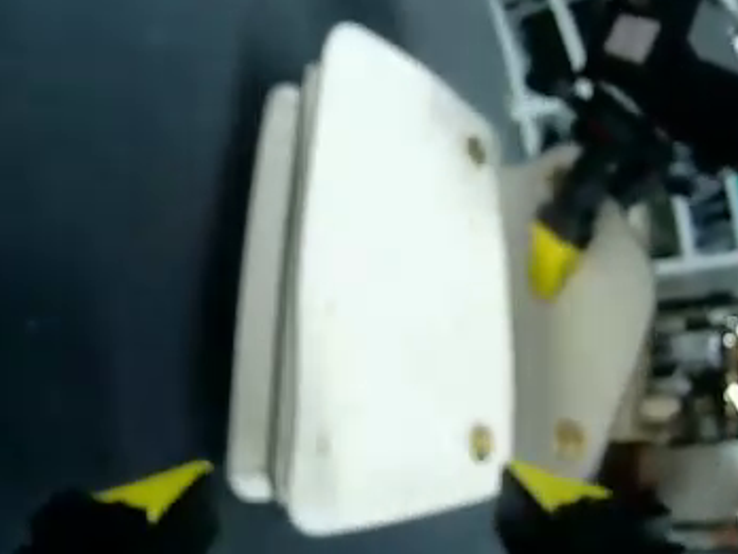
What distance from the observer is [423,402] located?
168 mm

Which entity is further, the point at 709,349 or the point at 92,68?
the point at 709,349

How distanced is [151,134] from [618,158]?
212 mm

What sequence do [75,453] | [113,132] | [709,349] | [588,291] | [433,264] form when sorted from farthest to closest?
[709,349], [588,291], [433,264], [113,132], [75,453]

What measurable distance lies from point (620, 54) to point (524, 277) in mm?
135

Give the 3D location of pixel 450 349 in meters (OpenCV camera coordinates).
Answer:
(0.034, 0.030, 0.185)

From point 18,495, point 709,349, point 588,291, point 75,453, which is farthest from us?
point 709,349

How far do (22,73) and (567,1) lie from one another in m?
4.08

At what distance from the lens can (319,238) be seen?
0.480 feet

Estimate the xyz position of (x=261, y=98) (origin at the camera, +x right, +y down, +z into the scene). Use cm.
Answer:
(-5.3, -8.9, 20.9)

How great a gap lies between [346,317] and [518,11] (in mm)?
4043

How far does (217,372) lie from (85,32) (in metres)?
0.15

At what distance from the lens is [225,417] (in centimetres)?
17.0

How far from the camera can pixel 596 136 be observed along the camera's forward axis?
0.19 m

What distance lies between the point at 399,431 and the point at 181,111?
0.16 metres

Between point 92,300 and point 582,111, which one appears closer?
point 92,300

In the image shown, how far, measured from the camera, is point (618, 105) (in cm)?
18.0

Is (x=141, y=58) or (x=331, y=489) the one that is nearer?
(x=331, y=489)

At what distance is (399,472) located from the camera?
15.4cm

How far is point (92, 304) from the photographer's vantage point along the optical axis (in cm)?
13.3

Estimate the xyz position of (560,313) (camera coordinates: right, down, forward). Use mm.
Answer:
(103, 18, 226)

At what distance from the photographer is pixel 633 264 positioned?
0.635 feet

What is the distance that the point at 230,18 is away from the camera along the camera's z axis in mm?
195
